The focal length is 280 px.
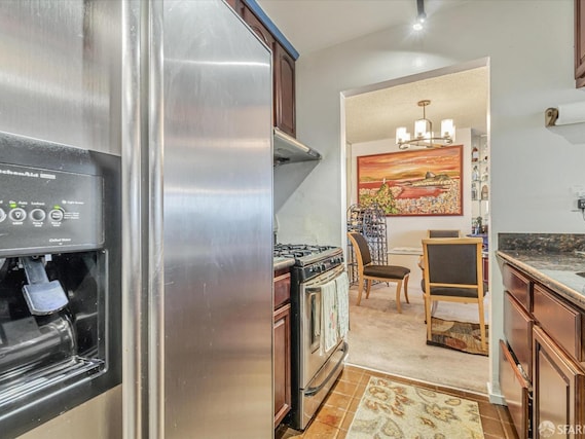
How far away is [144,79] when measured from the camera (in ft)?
1.93

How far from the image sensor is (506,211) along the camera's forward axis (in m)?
1.87

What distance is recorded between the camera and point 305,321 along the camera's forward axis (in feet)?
5.24

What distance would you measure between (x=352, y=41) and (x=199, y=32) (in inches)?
75.5

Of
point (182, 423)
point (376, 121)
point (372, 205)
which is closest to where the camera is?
point (182, 423)

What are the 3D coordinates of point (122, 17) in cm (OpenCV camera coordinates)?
(-35, -42, 57)

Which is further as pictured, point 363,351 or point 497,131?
point 363,351

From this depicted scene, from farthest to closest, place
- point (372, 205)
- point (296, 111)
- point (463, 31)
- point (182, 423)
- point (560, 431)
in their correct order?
1. point (372, 205)
2. point (296, 111)
3. point (463, 31)
4. point (560, 431)
5. point (182, 423)

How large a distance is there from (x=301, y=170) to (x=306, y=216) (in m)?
0.41

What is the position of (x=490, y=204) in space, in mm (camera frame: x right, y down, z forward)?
(1281, -100, 1916)

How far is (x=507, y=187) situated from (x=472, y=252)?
1.01m

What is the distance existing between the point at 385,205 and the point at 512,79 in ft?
11.3

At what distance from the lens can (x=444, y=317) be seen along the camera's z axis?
3.38 meters

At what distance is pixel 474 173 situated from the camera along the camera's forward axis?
200 inches

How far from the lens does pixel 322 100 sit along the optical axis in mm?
2412

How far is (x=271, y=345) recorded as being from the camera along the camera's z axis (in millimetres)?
1156

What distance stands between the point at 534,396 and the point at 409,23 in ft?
7.50

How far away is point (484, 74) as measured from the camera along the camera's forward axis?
9.77 ft

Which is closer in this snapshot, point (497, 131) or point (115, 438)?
point (115, 438)

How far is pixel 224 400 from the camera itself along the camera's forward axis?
841mm

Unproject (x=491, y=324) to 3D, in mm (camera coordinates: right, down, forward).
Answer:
(1284, 679, 1910)

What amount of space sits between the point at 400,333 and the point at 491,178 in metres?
1.73

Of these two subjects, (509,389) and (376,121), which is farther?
(376,121)
